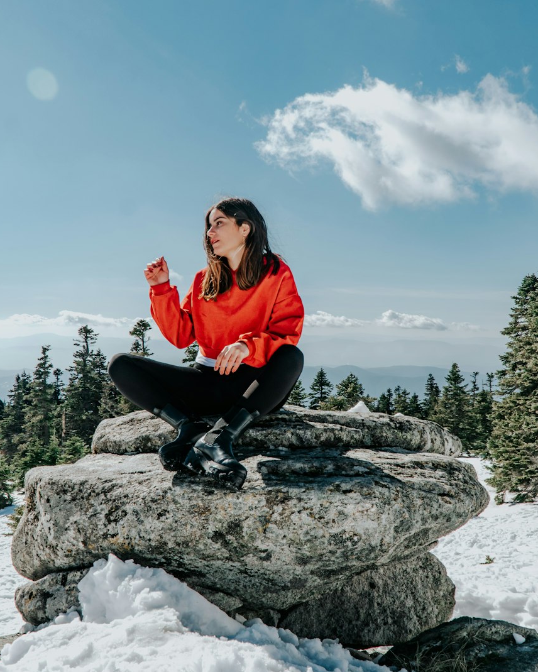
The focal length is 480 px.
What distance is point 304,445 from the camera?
5.03 m

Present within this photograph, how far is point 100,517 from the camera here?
410cm

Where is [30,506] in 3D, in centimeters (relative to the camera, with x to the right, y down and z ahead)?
(-242, 174, 479)

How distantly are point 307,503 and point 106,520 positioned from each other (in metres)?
1.73

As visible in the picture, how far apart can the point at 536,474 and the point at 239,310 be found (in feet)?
75.2

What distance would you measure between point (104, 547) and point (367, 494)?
2.31m

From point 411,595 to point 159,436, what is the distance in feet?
11.0

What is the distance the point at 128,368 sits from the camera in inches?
175

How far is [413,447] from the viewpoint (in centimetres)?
586

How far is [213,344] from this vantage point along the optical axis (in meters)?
4.92

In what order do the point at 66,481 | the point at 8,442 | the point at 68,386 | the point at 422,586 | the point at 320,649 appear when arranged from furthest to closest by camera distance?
1. the point at 8,442
2. the point at 68,386
3. the point at 422,586
4. the point at 66,481
5. the point at 320,649

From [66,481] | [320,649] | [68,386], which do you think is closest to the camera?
[320,649]

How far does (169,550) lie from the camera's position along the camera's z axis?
396 centimetres

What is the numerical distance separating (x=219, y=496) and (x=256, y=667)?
4.65 ft

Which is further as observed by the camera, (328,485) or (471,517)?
(471,517)

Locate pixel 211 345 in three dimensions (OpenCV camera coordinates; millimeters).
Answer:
(-594, 100, 4930)

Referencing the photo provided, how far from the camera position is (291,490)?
3966 millimetres

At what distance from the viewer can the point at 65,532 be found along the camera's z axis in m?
4.19

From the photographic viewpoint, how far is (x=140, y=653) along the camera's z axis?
2872 mm

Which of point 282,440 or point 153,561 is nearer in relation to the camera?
point 153,561

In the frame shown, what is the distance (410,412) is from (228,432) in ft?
178

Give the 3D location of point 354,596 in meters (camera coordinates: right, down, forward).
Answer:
(0.91, 2.78, 5.02)

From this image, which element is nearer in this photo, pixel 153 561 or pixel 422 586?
pixel 153 561
